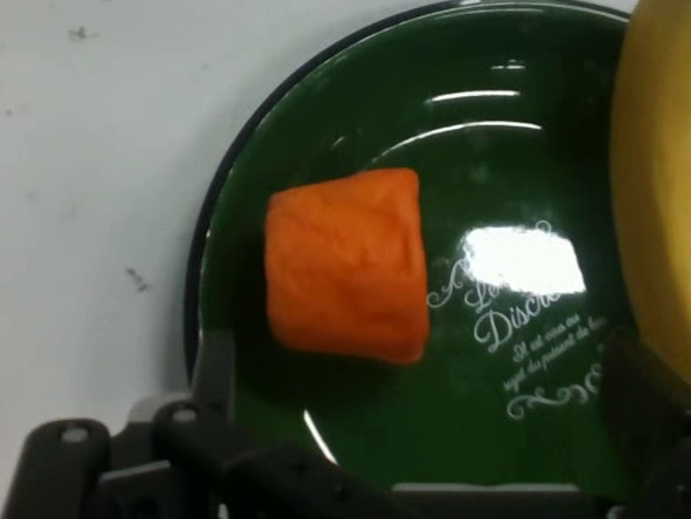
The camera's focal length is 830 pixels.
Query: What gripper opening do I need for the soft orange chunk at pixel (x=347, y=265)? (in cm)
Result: The soft orange chunk at pixel (x=347, y=265): about 4.7 centimeters.
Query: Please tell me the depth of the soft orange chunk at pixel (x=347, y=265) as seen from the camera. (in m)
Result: Approximately 0.239 meters.
